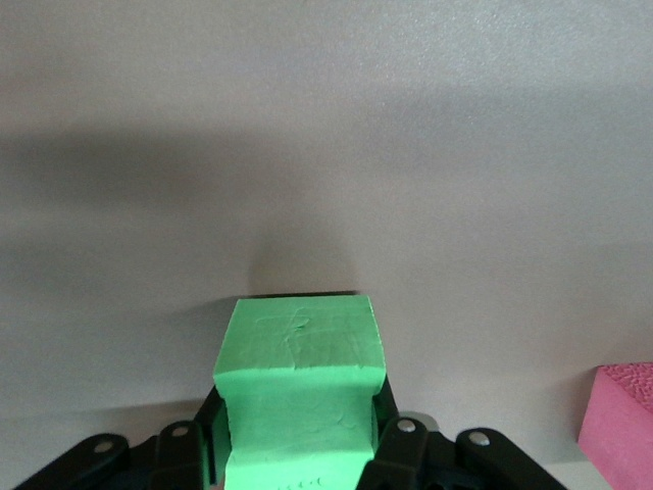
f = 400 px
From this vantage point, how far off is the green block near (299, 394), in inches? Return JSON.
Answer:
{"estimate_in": 5.3}
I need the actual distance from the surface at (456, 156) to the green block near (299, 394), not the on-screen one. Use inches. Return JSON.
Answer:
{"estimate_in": 4.7}
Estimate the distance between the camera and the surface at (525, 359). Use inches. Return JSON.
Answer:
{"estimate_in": 8.4}
